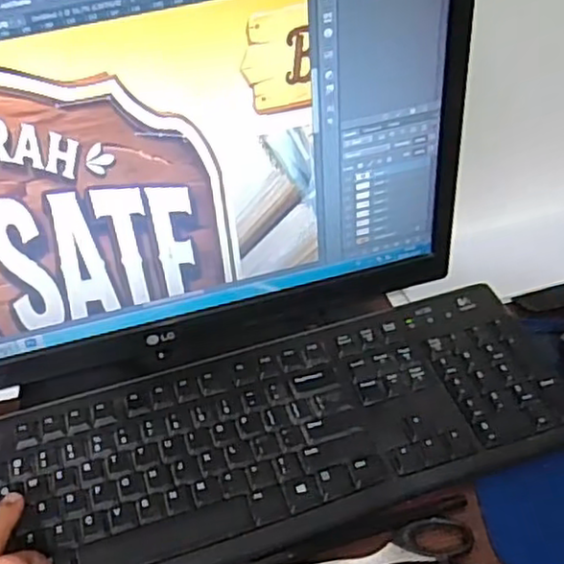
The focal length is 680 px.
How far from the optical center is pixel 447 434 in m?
0.477

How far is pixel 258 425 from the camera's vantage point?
1.576 feet

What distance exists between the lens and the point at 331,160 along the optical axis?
1.424ft

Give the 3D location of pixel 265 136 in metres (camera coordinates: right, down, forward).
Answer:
(-0.011, -0.088, 0.410)

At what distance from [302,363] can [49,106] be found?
0.873ft

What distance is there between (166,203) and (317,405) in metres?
0.184

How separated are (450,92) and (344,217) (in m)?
0.101

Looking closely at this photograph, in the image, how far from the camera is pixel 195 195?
0.417 metres

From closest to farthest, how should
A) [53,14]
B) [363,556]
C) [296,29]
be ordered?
[53,14], [296,29], [363,556]

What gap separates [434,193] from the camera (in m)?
0.474

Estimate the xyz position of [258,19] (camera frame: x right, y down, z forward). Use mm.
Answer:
(-13, -143, 369)

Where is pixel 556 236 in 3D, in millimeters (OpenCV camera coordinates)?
(258, -43, 666)

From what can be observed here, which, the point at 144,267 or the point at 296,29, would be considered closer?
the point at 296,29

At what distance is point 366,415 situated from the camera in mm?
487

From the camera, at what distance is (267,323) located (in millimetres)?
590

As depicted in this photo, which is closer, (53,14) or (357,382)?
(53,14)

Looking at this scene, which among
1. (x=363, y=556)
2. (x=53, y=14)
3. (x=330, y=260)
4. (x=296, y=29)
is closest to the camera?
(x=53, y=14)

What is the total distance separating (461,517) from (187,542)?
178 millimetres

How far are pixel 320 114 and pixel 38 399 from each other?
32.0cm

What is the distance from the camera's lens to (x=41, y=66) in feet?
1.126

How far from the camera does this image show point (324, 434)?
1.555ft

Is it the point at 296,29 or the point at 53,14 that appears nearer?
the point at 53,14

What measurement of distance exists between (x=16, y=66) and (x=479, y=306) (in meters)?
0.390
